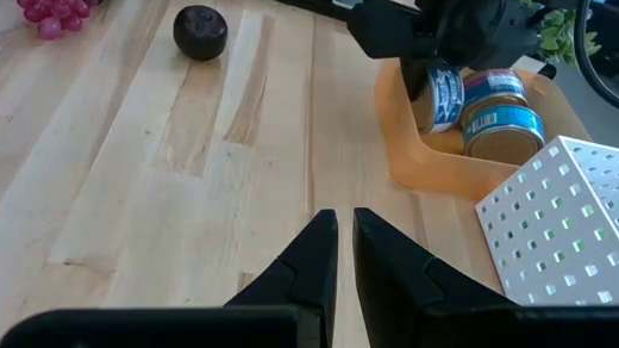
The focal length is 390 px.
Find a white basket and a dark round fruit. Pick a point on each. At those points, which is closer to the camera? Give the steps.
White basket: pixel (588, 219), depth ≈ 29.6 cm
Dark round fruit: pixel (200, 28), depth ≈ 39.8 cm
Depths: 29.6 < 39.8
Answer: white basket
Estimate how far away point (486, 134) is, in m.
0.415
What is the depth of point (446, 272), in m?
0.069
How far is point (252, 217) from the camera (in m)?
0.333
